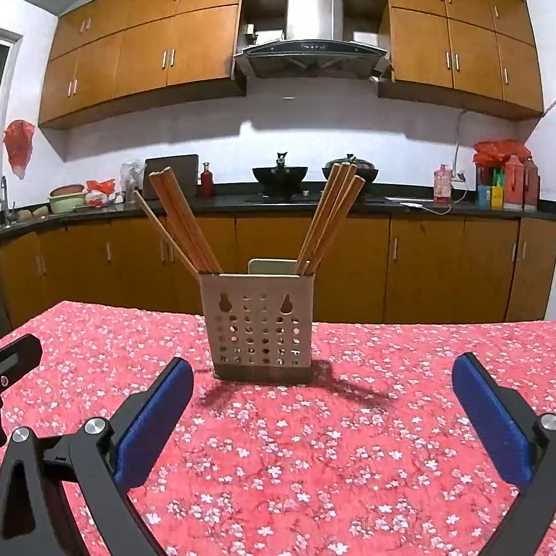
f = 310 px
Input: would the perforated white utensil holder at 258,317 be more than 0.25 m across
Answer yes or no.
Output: No
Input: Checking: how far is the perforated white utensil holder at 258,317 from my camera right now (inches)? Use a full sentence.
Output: Relative to the camera, the perforated white utensil holder at 258,317 sits at a depth of 13.8 in.
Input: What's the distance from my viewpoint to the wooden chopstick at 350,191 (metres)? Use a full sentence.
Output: In camera coordinates, the wooden chopstick at 350,191 has a depth of 0.283 m.
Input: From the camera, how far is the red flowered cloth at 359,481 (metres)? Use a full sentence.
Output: The depth of the red flowered cloth at 359,481 is 0.226 m.
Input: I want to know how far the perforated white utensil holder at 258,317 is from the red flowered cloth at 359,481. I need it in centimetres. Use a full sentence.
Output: A straight line from the perforated white utensil holder at 258,317 to the red flowered cloth at 359,481 would be 20.9 cm long.
